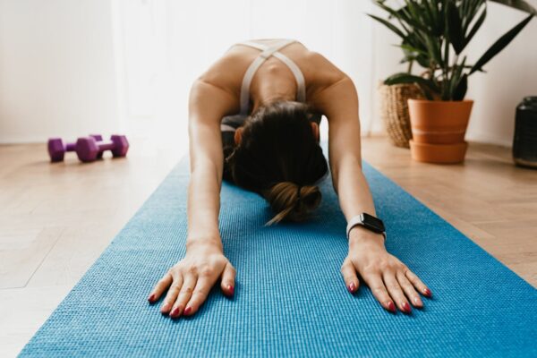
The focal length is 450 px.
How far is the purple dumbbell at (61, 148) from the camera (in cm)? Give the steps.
Opposite edges: (46, 144), (102, 140)
Real size ≈ 33.4 cm
Size in pixels = √((102 − 46)² + (144 − 140)²) = 56 px
Distance from the camera = focal length × real size / size in pixels = 450 × 33.4 / 56 = 268.4 cm
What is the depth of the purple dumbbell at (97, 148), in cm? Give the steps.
Opposite edges: (75, 151), (128, 143)
Real size ≈ 33.0 cm
Size in pixels = √((128 − 75)² + (151 − 143)²) = 54 px
Distance from the camera = focal length × real size / size in pixels = 450 × 33.0 / 54 = 275.0 cm
